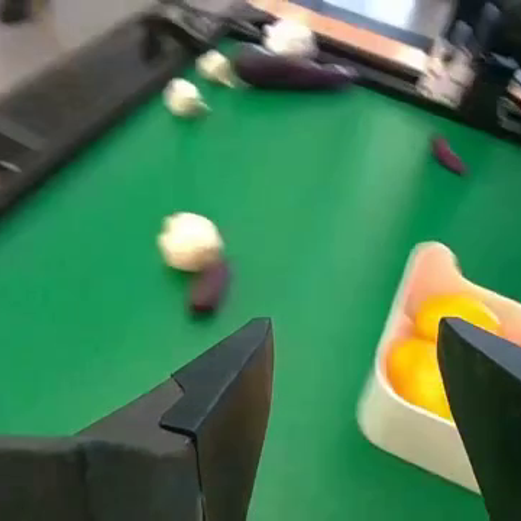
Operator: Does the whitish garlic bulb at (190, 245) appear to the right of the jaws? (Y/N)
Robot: N
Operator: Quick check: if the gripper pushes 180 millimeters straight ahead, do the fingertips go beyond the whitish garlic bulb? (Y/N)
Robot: N
